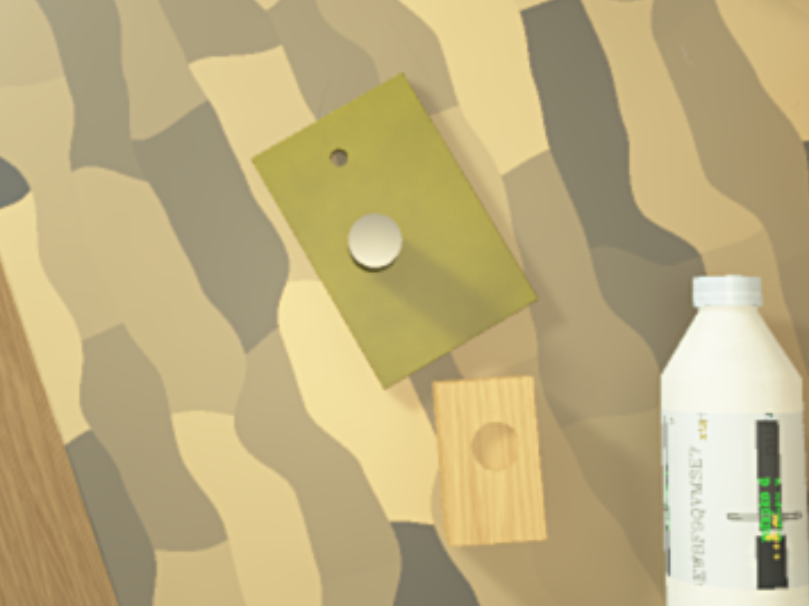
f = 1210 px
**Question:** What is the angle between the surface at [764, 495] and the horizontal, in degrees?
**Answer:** about 7 degrees

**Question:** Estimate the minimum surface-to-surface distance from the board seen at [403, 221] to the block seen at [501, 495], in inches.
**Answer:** about 0.3 inches

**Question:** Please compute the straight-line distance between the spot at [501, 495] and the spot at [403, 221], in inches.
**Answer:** about 5.3 inches

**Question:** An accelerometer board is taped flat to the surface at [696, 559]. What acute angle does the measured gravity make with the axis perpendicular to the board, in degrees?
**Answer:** about 50 degrees

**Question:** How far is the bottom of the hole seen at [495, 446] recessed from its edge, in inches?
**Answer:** about 0.2 inches

